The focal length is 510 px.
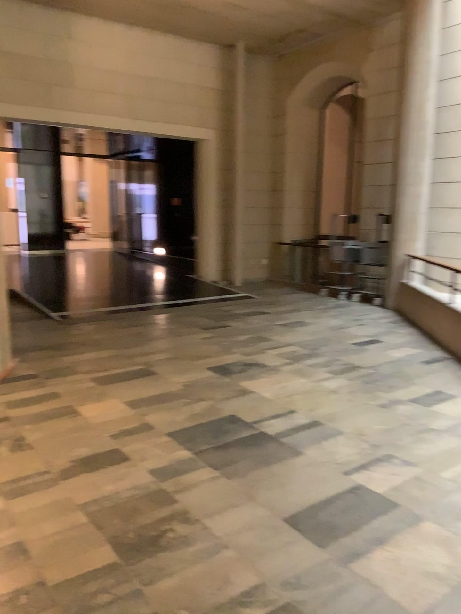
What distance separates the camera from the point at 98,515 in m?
2.58

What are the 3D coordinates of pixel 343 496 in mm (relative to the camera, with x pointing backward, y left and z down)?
(-2764, -603, 1033)

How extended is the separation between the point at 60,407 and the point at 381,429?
94.8 inches

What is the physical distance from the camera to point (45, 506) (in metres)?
2.66

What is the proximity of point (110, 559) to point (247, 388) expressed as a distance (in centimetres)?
231

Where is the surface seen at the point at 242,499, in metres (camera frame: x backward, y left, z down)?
(-2.74, -0.06, 1.04)

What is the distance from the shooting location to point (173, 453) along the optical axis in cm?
325

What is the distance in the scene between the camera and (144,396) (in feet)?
13.9

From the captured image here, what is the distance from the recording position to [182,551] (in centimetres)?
231

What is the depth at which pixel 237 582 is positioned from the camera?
6.95 feet

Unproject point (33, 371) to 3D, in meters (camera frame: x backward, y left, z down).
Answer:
(-4.74, 1.83, 0.62)

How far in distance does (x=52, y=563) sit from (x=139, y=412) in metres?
1.69

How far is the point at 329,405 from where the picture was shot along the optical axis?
4.07 metres

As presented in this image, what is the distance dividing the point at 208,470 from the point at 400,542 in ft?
3.74

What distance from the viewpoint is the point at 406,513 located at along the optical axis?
2617 millimetres

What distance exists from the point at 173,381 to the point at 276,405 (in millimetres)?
1041

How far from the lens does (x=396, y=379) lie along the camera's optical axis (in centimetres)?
468
